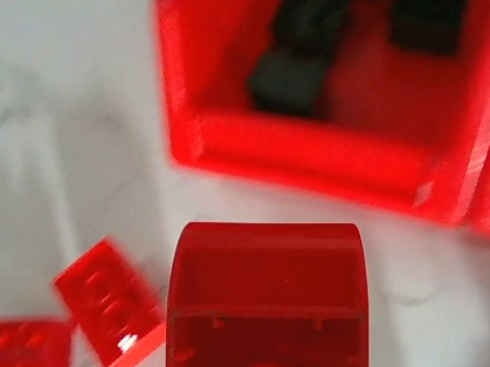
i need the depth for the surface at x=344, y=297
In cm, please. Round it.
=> 8 cm.
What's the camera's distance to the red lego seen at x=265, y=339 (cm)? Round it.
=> 8 cm.
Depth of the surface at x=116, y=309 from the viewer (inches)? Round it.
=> 8 in.
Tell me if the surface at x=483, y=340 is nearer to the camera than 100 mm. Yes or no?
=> No.
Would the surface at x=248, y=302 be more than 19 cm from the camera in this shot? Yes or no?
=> No.
